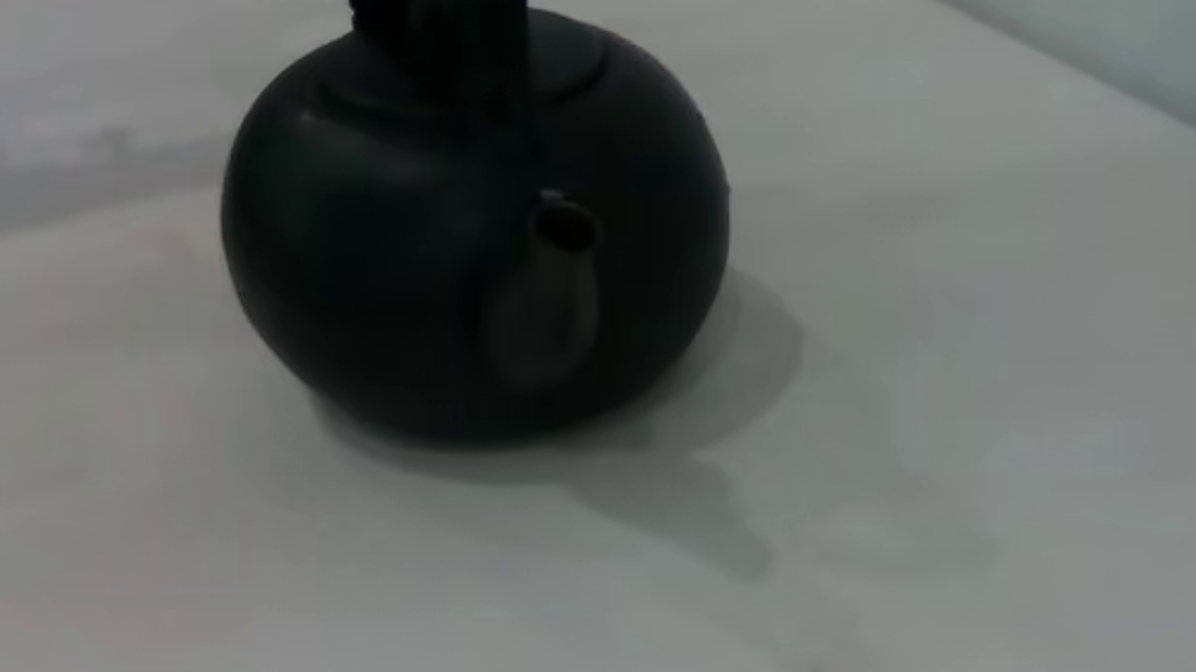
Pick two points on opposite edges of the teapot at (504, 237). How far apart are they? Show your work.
True size ≈ 11.9 cm
Edge pixels: (271, 82), (679, 354)
Size in the image = √((679 - 271)² + (354 - 82)²) = 490 px
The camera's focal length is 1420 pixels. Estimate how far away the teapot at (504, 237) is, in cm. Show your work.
Distance from the camera = focal length × true size / size in the image = 1420 × 11.9 / 490 = 34.5 cm
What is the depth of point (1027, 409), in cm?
38.0
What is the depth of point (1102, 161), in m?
0.496
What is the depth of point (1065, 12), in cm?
55.8
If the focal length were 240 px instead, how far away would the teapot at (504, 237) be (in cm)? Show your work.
Distance from the camera = focal length × true size / size in the image = 240 × 11.9 / 490 = 5.8 cm
